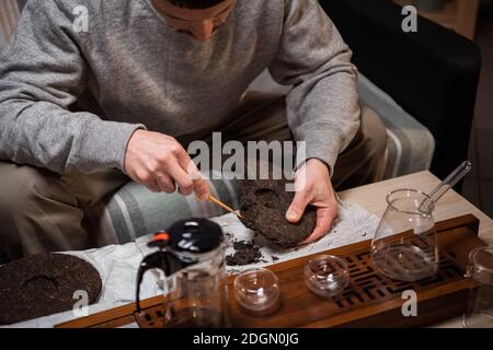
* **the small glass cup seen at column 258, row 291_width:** 0.056 metres
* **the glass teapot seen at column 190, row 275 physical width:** 0.122 metres
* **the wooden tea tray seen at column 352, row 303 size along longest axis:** 0.504 metres
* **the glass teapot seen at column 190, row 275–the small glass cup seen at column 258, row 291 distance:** 0.134 metres
